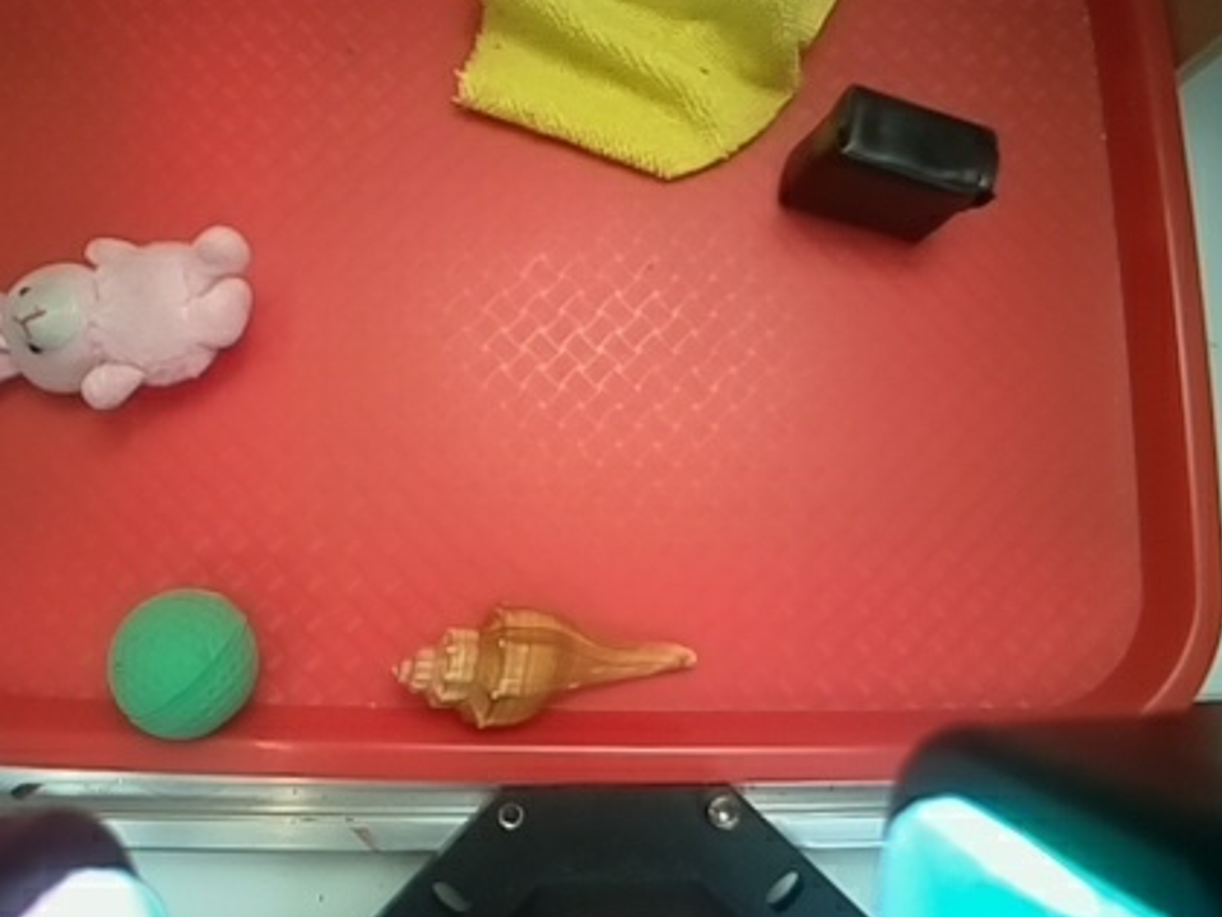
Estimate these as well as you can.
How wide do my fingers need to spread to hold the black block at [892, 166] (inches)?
2.2 inches
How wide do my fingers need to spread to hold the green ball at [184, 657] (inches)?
1.6 inches
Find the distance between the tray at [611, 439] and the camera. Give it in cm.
29.0 centimeters
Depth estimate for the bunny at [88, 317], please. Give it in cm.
26.0 centimeters
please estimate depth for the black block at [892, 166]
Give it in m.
0.265 meters
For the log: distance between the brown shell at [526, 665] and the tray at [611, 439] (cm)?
7.5 centimeters
